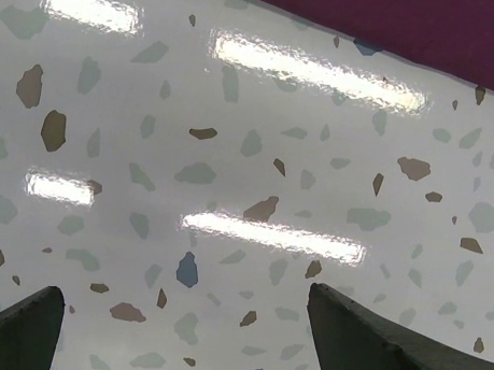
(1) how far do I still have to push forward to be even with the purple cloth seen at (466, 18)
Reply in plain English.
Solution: Looking down the gripper's axis, the fingertips are behind the purple cloth seen at (466, 18) by 130 mm.
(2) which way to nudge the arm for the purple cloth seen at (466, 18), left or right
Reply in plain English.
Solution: To reach the purple cloth seen at (466, 18), the hand has to go right.
